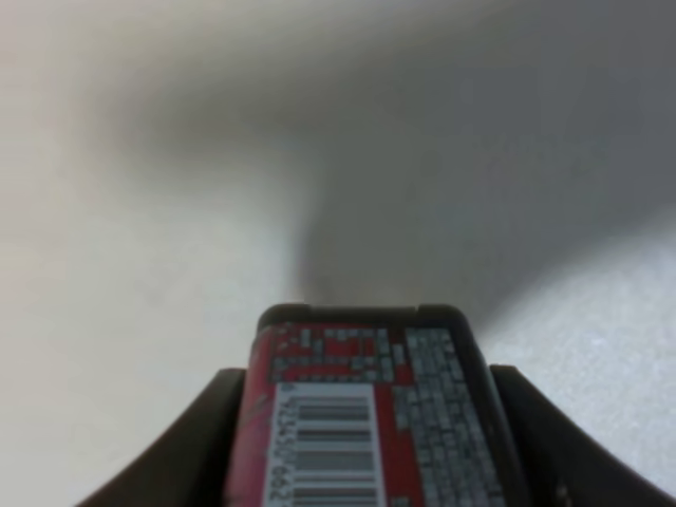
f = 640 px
From the lens, the tan table at (128, 211) is about 14.1 cm away.
The z-distance from the camera to the point at (221, 90) is 13.1 cm.
Seen from the camera, the point at (141, 424) lies at a depth of 16.5 cm.
In this image, the depth of the point at (601, 297) is roughly 15.7 cm.
Seen from the camera, the point at (627, 378) lies at a depth of 16.8 cm.
The camera is separated from the point at (213, 369) by 16.0 cm.
